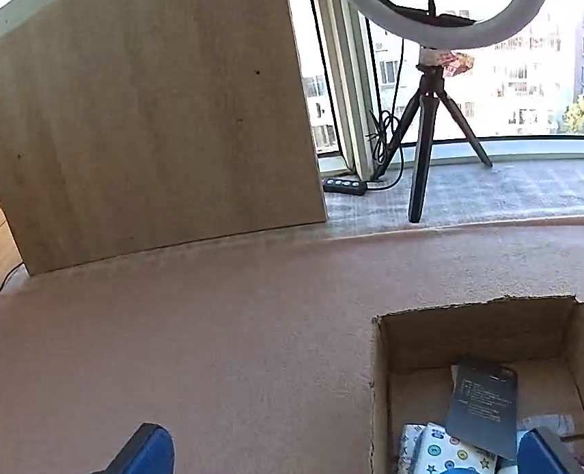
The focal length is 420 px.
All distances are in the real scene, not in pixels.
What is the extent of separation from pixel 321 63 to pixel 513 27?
0.979 feet

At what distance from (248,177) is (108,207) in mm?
227

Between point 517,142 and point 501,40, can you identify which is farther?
point 517,142

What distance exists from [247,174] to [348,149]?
17.2cm

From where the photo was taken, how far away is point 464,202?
52.2 centimetres

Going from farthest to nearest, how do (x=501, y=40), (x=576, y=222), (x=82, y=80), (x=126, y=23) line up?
(x=82, y=80), (x=126, y=23), (x=576, y=222), (x=501, y=40)

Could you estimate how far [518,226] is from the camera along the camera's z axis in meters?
0.45

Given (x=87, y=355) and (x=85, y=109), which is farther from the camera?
(x=85, y=109)

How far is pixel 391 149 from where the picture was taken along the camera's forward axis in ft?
1.88

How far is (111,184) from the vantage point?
57.8cm

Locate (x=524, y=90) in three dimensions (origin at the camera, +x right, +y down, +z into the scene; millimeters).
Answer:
(363, -254, 580)

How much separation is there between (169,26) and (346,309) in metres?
0.41

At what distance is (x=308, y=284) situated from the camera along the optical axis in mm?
453

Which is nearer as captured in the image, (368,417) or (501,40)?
(368,417)

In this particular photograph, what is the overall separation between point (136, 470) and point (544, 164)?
2.213ft

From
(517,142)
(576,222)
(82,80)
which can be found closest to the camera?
(576,222)

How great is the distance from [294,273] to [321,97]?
0.30 meters

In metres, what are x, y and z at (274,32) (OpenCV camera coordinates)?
(-0.026, -0.248, 0.465)

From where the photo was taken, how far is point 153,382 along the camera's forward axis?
0.39m

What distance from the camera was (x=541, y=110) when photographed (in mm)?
589

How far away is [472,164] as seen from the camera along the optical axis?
60.7cm

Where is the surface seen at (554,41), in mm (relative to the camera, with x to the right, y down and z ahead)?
(396, -333, 525)

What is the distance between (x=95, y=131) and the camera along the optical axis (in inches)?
21.60
